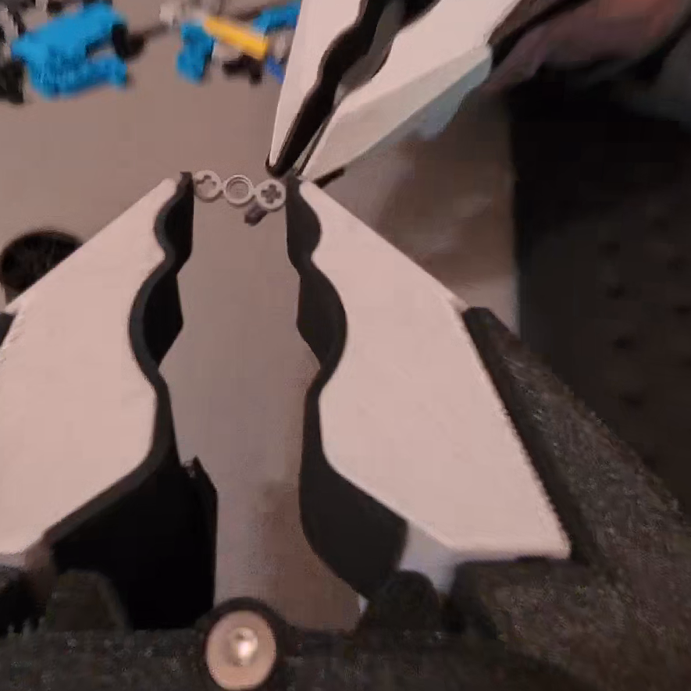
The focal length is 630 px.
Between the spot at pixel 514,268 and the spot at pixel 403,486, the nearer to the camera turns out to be the spot at pixel 403,486.
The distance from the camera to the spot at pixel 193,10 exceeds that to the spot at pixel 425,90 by 138 millimetres.
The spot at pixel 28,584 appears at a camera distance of 62 millimetres.
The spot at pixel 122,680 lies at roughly 52 millimetres from the camera.
